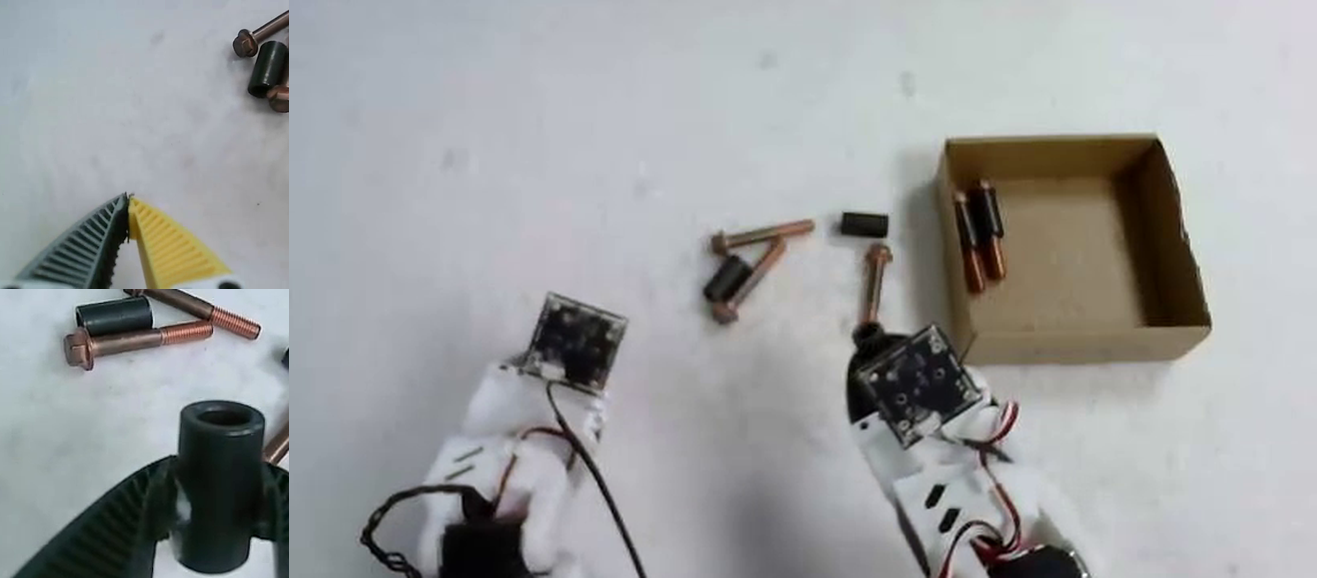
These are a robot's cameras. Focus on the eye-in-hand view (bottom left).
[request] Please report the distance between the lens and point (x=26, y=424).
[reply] Approx. 24.7 cm
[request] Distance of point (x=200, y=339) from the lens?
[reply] Approx. 27.5 cm
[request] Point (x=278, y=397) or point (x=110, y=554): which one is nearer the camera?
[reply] Point (x=110, y=554)
